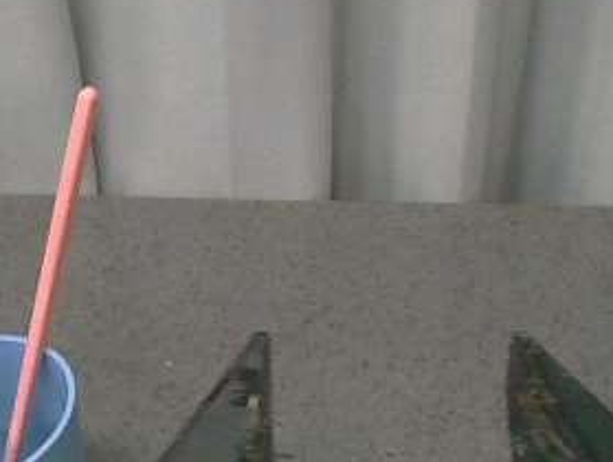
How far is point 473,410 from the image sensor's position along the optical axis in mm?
471

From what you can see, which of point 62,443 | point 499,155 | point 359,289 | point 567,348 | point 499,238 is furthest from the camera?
point 499,155

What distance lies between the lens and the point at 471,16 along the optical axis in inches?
21.86

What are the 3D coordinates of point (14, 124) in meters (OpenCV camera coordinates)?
(-0.202, -0.074, 0.599)

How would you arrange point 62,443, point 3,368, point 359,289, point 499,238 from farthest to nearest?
point 499,238 → point 359,289 → point 3,368 → point 62,443

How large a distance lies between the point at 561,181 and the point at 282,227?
21.3 centimetres

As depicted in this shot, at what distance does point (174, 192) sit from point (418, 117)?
186mm

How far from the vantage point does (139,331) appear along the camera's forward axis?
1.706ft

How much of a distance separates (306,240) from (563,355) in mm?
182

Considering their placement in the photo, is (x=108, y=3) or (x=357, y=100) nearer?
(x=108, y=3)

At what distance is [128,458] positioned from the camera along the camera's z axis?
0.445 metres

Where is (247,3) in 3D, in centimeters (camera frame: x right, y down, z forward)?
(-3.8, -14.4, 54.4)

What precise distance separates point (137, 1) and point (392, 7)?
170 mm

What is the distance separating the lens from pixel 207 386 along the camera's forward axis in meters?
0.486

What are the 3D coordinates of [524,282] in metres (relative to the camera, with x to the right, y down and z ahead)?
(0.137, 0.032, 0.558)

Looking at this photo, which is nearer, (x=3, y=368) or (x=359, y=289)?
(x=3, y=368)

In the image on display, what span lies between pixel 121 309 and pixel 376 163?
0.222 m

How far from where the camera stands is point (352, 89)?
624 millimetres

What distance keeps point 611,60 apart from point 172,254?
1.051ft

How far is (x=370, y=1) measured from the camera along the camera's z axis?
586mm

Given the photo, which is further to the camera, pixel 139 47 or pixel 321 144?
pixel 321 144

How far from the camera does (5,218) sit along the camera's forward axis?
61.0 centimetres

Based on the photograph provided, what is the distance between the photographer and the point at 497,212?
2.045ft
